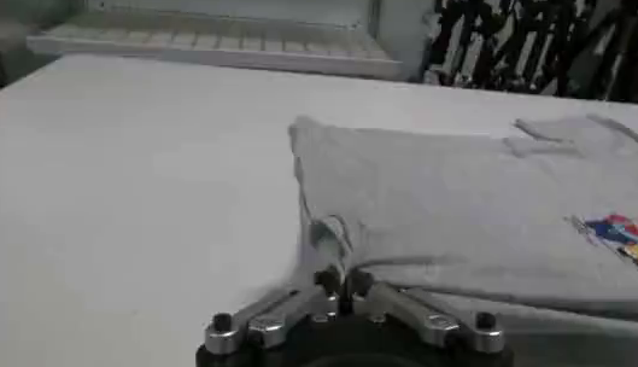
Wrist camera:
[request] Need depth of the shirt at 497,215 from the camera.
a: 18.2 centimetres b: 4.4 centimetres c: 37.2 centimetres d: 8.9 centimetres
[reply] c
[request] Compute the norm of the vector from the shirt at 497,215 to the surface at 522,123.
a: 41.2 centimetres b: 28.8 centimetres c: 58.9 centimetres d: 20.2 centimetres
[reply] b
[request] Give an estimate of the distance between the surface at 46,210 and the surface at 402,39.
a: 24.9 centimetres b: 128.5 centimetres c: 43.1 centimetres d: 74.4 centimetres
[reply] b
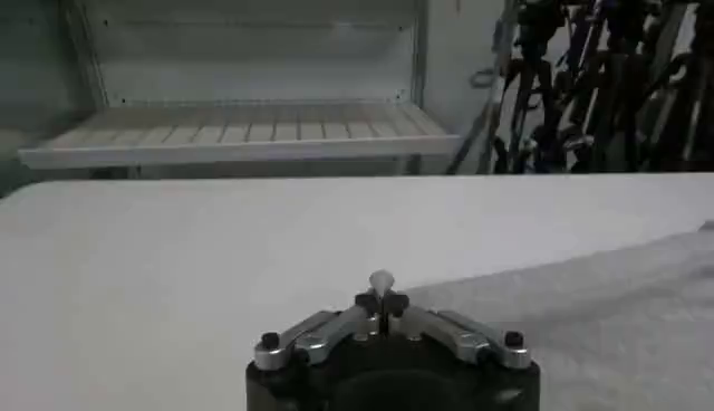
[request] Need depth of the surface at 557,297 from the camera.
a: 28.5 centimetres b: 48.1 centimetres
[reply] a
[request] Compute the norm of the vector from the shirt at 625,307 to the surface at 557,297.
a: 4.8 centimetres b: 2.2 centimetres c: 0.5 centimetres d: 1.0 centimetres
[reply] a
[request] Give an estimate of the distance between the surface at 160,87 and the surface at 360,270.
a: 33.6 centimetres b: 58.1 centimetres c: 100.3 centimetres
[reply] c
